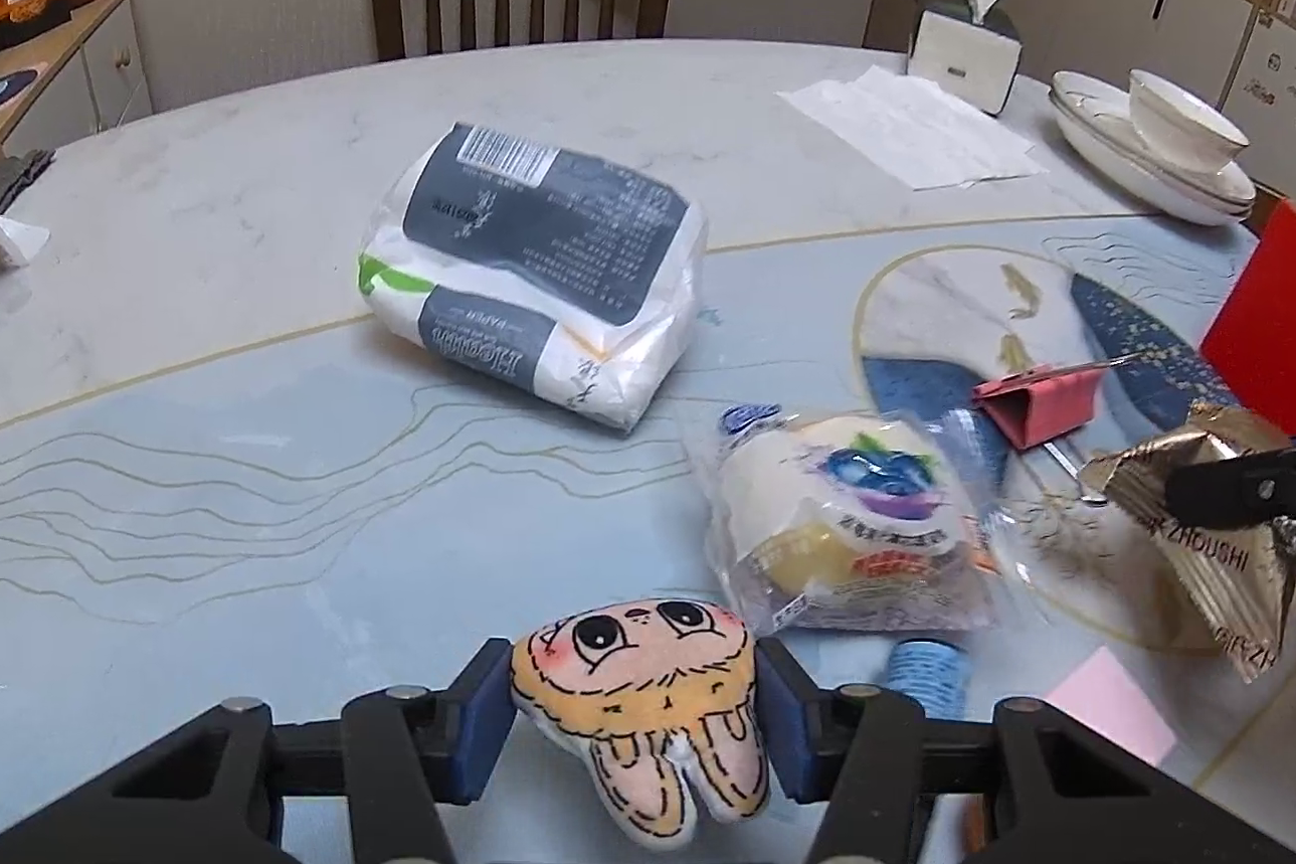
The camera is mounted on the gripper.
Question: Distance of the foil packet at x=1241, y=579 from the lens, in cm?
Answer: 16.3 centimetres.

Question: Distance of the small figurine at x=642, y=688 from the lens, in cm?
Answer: 13.5 centimetres.

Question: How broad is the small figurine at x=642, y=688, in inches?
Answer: 1.5 inches.

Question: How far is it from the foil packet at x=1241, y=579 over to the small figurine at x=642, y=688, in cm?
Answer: 17.6 centimetres.

